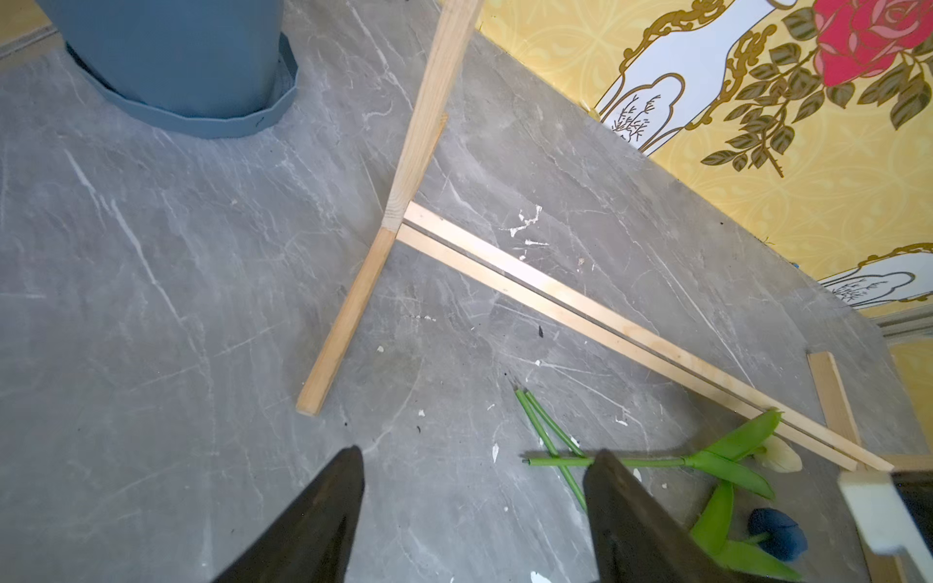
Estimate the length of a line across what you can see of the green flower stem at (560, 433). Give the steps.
Actual size: about 6.6 cm
Edges: (524, 391), (581, 457)
Apparent size = sqrt((581 - 524)^2 + (457 - 391)^2) = 87 px
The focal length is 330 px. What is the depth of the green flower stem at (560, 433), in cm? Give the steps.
Distance from the camera = focal length * actual size / apparent size = 330 * 6.6 / 87 = 25.0 cm
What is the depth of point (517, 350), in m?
0.27
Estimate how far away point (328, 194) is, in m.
0.26
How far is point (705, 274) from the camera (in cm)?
43.9
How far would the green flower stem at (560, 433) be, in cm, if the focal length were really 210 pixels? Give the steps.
Distance from the camera = focal length * actual size / apparent size = 210 * 6.6 / 87 = 15.9 cm
